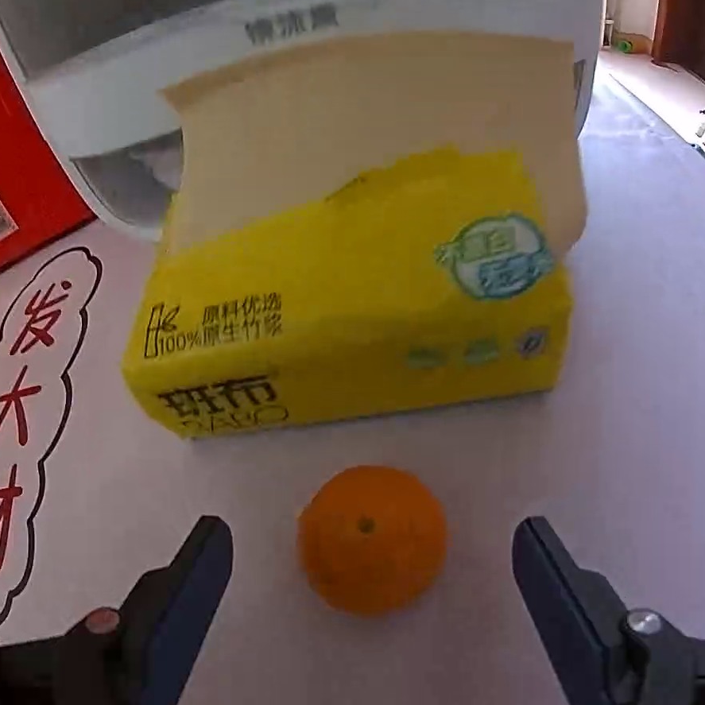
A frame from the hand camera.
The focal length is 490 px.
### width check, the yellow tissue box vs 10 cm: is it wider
No

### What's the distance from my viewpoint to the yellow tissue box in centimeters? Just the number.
12.2

